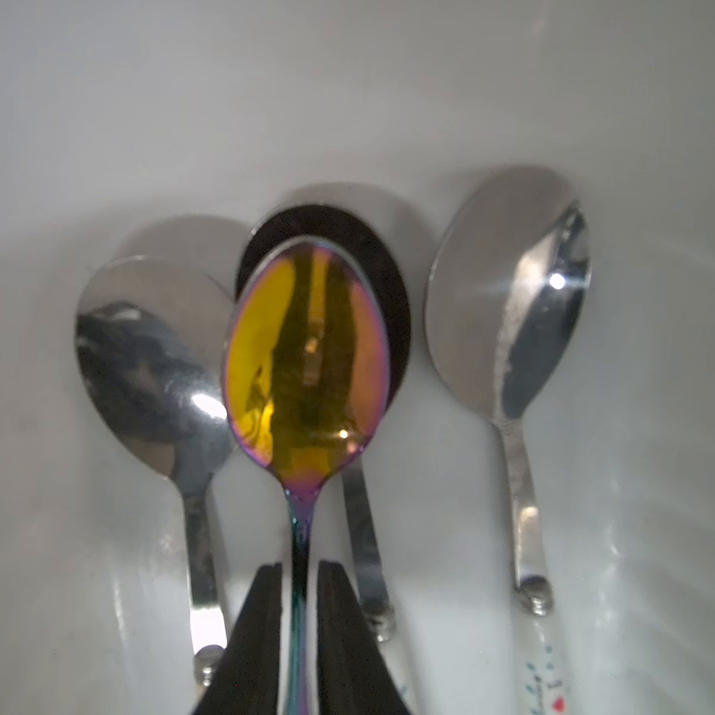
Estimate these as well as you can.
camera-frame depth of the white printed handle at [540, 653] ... 10.3 cm
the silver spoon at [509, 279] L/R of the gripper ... Right
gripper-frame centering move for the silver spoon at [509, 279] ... Right: 4.2 cm, up: 6.5 cm
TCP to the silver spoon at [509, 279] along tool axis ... 1.8 cm
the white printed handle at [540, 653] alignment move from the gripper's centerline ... Right: 6.1 cm, down: 2.2 cm
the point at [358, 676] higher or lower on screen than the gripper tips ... Lower
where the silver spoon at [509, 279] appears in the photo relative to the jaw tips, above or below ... Above
